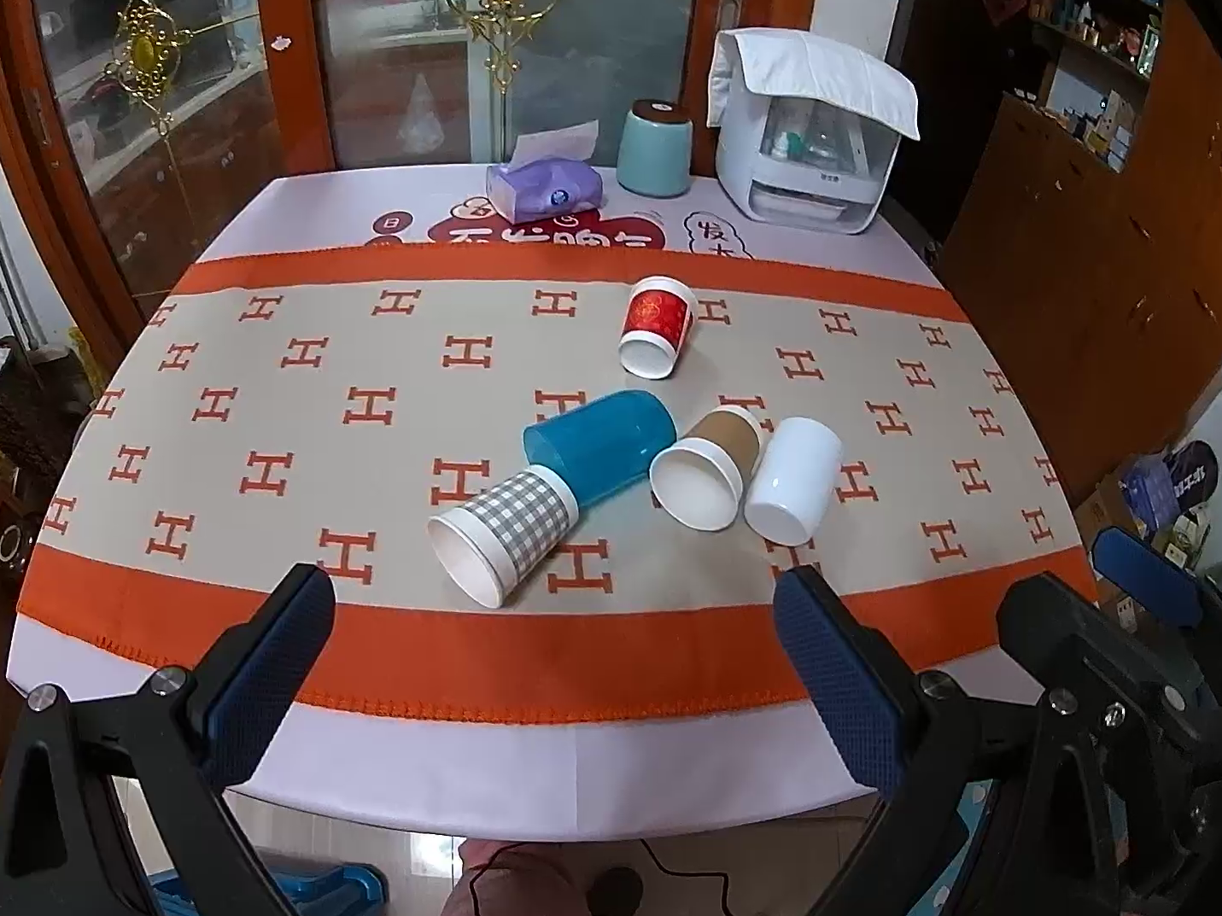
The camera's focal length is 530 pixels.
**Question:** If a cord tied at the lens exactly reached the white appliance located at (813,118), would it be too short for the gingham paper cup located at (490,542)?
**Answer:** no

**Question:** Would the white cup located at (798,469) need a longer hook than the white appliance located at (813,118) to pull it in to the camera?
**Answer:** no

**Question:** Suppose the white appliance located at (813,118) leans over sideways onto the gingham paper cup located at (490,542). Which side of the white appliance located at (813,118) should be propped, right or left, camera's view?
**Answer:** left

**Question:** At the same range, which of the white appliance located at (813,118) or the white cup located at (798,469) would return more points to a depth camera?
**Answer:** the white appliance

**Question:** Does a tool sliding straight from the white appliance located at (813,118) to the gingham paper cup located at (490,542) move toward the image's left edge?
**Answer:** yes

